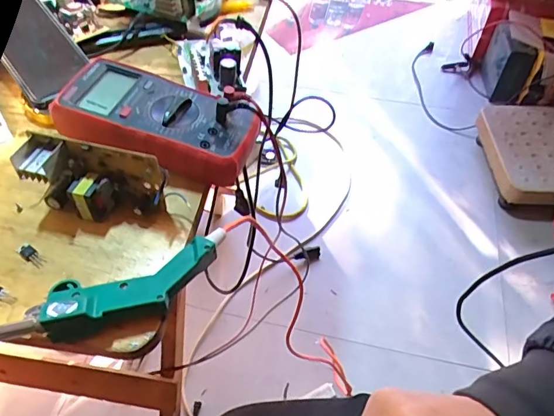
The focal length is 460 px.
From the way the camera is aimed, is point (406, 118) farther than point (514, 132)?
Yes

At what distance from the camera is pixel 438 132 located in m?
1.311

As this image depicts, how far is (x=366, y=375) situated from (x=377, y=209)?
1.304 feet

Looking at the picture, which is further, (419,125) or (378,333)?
(419,125)

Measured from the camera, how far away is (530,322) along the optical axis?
3.135 feet

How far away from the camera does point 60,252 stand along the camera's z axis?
0.378 meters

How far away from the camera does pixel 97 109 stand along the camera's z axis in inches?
16.51

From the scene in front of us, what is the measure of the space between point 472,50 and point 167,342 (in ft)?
4.083

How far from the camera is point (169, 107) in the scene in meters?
0.430

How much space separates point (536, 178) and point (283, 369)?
0.720 m

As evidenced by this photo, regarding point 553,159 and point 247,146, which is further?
point 553,159

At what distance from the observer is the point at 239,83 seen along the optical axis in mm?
511

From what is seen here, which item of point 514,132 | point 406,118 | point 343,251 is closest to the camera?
point 343,251

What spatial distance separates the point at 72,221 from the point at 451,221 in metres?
0.931

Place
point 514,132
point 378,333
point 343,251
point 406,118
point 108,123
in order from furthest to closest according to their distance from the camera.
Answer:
point 406,118 > point 514,132 > point 343,251 > point 378,333 > point 108,123

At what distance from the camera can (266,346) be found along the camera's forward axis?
884 mm

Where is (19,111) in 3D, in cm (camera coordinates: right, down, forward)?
(-27.2, -10.1, 48.5)

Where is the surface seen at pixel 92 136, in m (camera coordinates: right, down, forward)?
(-0.168, -0.065, 0.419)

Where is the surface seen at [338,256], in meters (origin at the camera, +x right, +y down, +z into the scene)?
(0.138, 0.109, 1.030)

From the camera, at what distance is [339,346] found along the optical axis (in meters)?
0.905

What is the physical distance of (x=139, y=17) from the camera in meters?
0.560

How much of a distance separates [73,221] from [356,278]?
70.8 centimetres

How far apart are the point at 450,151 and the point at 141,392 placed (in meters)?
0.983
